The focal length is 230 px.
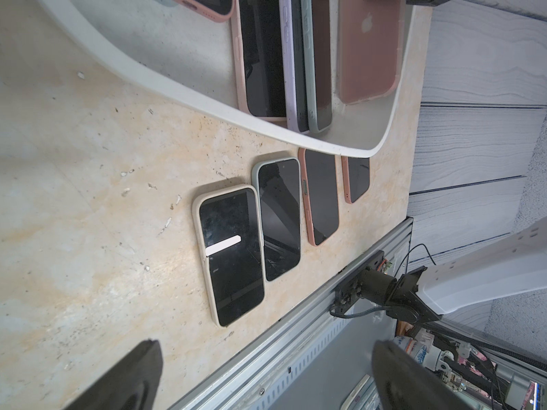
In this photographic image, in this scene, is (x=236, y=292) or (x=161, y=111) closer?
(x=161, y=111)

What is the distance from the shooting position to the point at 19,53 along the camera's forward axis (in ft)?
0.419

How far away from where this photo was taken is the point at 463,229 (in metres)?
0.624

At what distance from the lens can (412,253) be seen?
0.715m

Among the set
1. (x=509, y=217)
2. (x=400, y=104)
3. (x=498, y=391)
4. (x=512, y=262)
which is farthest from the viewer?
(x=498, y=391)

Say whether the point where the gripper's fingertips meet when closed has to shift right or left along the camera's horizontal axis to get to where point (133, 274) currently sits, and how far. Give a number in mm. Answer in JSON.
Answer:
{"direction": "left", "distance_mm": 116}

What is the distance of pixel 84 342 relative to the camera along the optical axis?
16.9cm

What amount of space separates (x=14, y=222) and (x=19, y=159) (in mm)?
38

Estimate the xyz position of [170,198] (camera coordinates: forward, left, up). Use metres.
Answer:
(0.202, 0.094, 0.005)

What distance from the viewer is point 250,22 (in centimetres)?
21.5

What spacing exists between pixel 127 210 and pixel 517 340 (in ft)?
2.863

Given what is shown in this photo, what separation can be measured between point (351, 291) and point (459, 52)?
1.806 feet

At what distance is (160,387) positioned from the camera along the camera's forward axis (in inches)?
8.69

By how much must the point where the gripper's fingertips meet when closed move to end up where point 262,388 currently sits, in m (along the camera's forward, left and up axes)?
(0.236, 0.012, -0.201)

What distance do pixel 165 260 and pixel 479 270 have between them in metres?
0.401

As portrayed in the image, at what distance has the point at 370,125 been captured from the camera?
0.308 metres

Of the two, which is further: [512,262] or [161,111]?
[512,262]

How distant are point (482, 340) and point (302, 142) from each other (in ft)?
2.530

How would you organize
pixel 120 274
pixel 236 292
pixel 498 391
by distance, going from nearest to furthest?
1. pixel 120 274
2. pixel 236 292
3. pixel 498 391

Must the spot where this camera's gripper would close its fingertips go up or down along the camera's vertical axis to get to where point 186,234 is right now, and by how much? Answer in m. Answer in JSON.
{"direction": "up", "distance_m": 0.027}

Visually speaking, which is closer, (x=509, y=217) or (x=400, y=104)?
(x=400, y=104)

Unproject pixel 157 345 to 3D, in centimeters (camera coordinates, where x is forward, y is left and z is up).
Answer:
(8.8, 4.7, -5.3)

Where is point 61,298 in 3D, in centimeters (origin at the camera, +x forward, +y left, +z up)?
(15.6, 15.7, -6.4)

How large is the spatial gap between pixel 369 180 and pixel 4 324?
1.638ft

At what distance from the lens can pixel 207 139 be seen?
0.218m

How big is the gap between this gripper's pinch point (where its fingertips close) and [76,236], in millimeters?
156

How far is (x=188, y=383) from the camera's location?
24.5 cm
